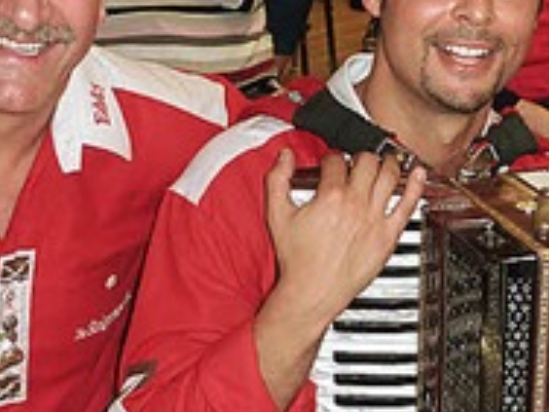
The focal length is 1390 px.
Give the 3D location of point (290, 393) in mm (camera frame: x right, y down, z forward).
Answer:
(19, 214, 1594)

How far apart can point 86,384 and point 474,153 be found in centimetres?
67

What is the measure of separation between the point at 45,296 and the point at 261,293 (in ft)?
1.07

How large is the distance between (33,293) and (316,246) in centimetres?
56

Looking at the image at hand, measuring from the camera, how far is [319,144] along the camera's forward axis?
189cm

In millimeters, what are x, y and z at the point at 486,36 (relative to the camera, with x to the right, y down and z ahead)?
(280, -223, 1837)

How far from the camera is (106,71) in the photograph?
6.78 feet

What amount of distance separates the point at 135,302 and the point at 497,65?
580 millimetres

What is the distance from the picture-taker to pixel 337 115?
73.7 inches

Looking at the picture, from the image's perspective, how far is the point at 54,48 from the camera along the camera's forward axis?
1830 millimetres

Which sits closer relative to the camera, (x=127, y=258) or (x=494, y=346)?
(x=494, y=346)

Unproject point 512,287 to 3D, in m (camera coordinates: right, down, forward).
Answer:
(0.25, 0.09, 1.47)

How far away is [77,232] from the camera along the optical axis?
1960 mm

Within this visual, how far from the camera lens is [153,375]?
1733mm

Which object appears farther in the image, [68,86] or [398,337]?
[68,86]

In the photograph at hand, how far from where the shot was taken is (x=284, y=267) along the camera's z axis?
5.10 feet

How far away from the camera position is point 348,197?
1540 mm

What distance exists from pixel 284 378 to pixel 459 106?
1.60 ft

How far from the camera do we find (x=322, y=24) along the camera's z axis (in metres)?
5.81

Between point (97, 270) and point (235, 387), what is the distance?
48 centimetres
